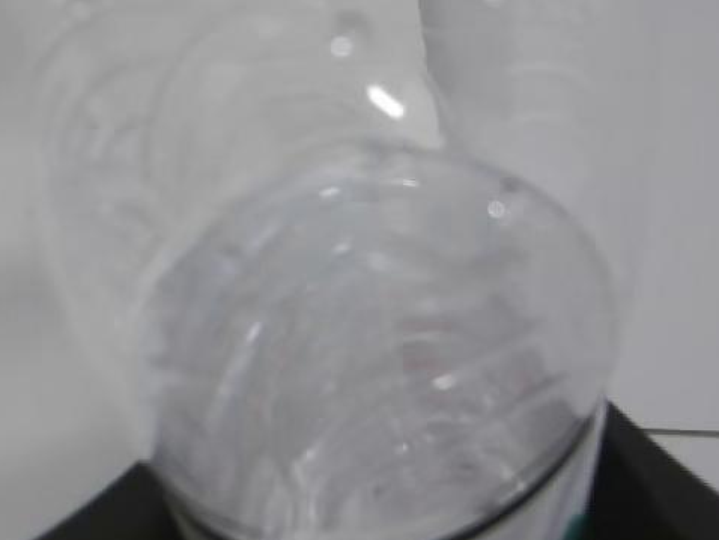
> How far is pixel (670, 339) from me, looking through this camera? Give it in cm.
32.2 cm from the camera.
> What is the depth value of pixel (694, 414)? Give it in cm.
About 32.1 cm from the camera.
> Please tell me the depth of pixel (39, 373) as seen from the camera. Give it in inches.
Maybe 9.3 in.
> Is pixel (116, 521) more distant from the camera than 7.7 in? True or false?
false
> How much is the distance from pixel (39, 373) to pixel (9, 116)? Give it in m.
Just about 0.081 m.
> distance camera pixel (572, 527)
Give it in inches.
Looks like 4.0 in.
